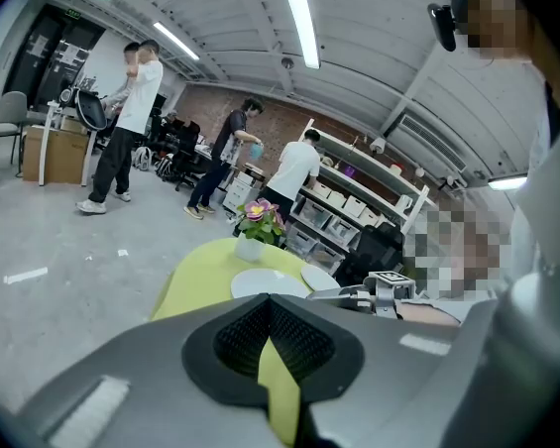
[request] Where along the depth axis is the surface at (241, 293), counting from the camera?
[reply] about 23.5 centimetres
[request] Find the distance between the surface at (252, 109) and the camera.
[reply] about 150.1 centimetres
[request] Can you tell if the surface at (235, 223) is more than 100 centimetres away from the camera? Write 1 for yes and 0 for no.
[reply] 1
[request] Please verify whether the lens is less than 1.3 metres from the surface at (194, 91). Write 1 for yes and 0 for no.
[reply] 0
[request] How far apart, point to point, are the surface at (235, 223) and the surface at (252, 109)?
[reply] about 157.6 centimetres
